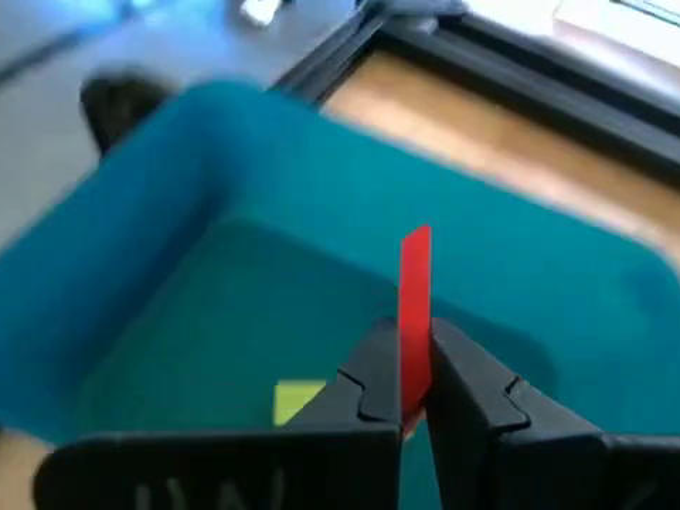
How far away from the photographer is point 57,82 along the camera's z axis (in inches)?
48.84

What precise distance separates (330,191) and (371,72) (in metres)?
0.125

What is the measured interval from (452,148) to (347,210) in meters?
0.093

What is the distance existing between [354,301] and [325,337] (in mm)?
21

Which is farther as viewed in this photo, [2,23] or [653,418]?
[2,23]

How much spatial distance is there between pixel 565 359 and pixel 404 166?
0.105 m

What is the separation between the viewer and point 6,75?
1.238m

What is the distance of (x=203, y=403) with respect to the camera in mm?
158

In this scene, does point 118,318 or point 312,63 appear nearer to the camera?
point 118,318

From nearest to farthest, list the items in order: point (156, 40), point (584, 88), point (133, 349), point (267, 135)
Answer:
point (133, 349)
point (267, 135)
point (584, 88)
point (156, 40)

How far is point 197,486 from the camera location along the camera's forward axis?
0.037 meters

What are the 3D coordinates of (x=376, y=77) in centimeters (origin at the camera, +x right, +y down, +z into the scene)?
(2.2, -10.8, 27.9)

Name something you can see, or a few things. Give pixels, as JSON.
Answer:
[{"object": "yellow eraser", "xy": [296, 400]}]

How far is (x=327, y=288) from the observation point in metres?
0.191

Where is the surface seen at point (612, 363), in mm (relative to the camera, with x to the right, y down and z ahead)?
(101, 40, 161)

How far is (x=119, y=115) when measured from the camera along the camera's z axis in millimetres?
210

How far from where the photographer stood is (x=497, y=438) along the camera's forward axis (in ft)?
0.176

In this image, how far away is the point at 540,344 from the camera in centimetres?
18.9
